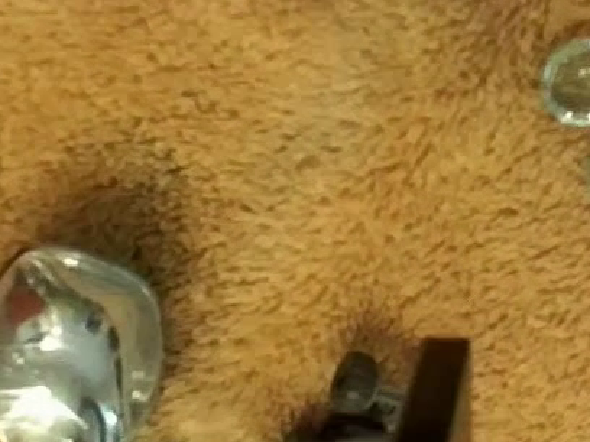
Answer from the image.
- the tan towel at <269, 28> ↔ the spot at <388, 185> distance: 0.039 m
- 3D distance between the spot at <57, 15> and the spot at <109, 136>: 0.026 m
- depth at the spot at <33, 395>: 0.239 m
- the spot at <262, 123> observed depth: 0.231 m
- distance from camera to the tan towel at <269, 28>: 0.223 m
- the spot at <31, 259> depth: 0.222 m
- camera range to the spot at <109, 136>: 0.237 m
